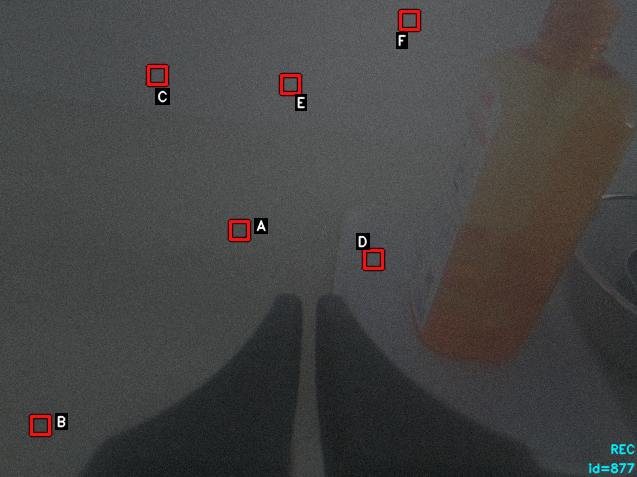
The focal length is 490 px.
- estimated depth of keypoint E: 65.4 cm
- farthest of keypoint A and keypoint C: keypoint C
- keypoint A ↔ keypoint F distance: 33.7 cm
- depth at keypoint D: 45.4 cm
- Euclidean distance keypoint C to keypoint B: 49.2 cm
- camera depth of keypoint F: 59.5 cm
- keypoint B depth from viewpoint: 28.2 cm
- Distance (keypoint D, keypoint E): 30.7 cm
